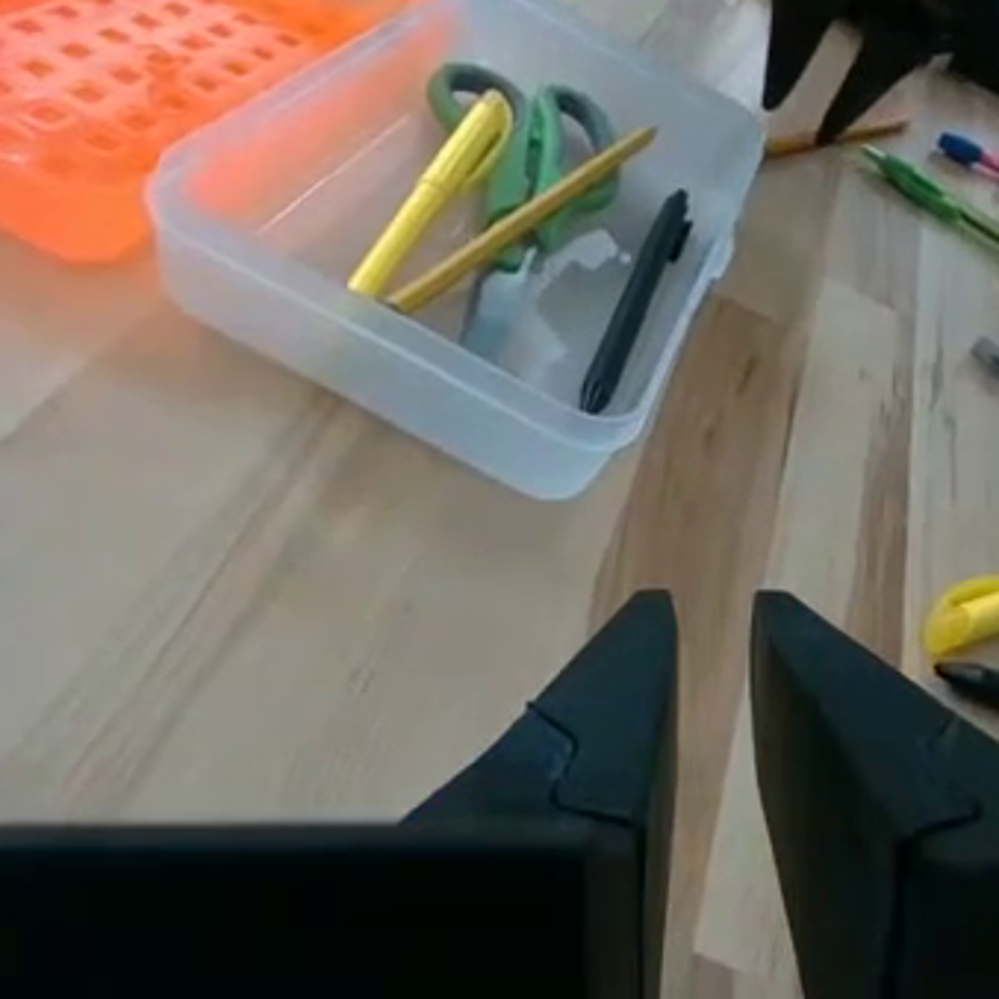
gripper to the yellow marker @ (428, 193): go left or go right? left
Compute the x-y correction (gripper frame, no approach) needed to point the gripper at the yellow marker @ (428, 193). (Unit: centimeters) left: 7.6cm / up: 3.7cm
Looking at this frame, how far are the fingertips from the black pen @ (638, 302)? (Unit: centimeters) 21.9cm
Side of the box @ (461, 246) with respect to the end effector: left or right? left
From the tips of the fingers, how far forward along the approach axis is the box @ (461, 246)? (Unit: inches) 8.4in
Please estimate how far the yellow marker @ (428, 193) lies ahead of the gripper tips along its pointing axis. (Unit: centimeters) 21.2cm
